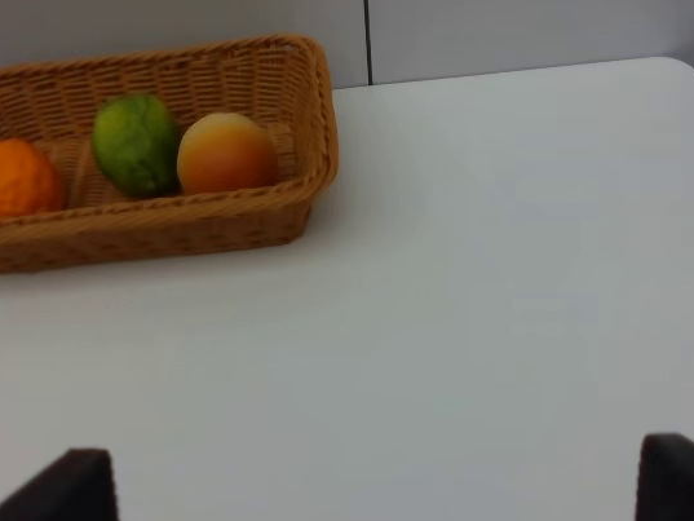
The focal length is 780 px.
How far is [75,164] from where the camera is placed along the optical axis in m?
0.633

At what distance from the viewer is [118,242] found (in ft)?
1.724

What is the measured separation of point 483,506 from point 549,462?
45mm

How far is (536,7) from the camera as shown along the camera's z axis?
649 millimetres

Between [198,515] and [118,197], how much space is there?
278 mm

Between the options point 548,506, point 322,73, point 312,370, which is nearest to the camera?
point 548,506

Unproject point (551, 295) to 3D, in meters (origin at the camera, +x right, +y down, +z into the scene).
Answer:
(0.131, 0.022, 0.506)

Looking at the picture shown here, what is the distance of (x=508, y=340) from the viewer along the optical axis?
481mm

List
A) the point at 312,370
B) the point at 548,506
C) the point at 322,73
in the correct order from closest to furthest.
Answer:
the point at 548,506
the point at 312,370
the point at 322,73

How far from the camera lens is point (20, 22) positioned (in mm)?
641

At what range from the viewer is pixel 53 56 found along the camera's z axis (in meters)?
0.666

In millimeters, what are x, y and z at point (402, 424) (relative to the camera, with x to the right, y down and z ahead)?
(31, 93, 444)

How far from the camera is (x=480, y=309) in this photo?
19.71 inches

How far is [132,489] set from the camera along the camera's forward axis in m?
0.427

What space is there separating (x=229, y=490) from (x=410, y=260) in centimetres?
20.0

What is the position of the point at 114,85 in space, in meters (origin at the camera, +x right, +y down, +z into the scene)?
(-0.187, -0.140, 0.643)

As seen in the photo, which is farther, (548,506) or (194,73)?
(194,73)

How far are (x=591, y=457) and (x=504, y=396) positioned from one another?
5.7 centimetres

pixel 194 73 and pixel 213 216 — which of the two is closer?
pixel 213 216

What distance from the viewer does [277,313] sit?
0.510 meters

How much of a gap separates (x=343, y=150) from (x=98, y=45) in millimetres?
222

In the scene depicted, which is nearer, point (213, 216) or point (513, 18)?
point (213, 216)

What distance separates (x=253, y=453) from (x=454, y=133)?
1.050ft
